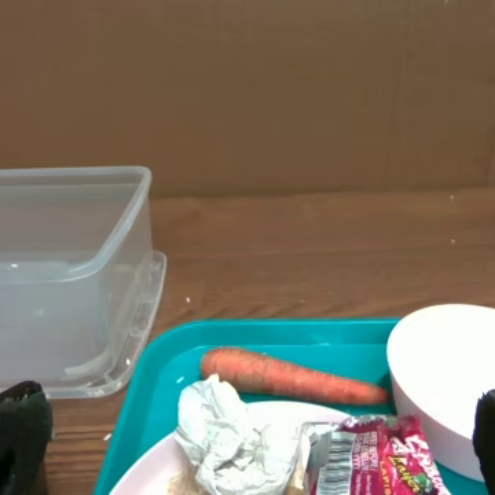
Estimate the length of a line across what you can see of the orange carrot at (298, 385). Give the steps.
Real size ≈ 11.1 cm
Edges: (202, 359), (364, 404)
Apparent size = √((364 − 202)² + (404 − 359)²) = 168 px
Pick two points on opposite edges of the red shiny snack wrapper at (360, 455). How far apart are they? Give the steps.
Real size ≈ 6.1 cm
Edges: (310, 455), (431, 455)
Apparent size = 431 − 310 = 121 px
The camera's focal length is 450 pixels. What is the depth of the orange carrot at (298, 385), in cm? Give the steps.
Depth = focal length × real size ÷ apparent size = 450 × 11.1 ÷ 168 = 29.7 cm
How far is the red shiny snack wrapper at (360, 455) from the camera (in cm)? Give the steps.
Depth = focal length × real size ÷ apparent size = 450 × 6.1 ÷ 121 = 22.7 cm
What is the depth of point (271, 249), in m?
0.488
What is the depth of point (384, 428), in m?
0.217
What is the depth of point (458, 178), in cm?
62.2
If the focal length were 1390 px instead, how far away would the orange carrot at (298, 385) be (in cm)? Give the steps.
Depth = focal length × real size ÷ apparent size = 1390 × 11.1 ÷ 168 = 91.8 cm
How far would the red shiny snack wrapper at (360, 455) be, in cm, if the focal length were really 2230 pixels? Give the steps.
Depth = focal length × real size ÷ apparent size = 2230 × 6.1 ÷ 121 = 112.4 cm
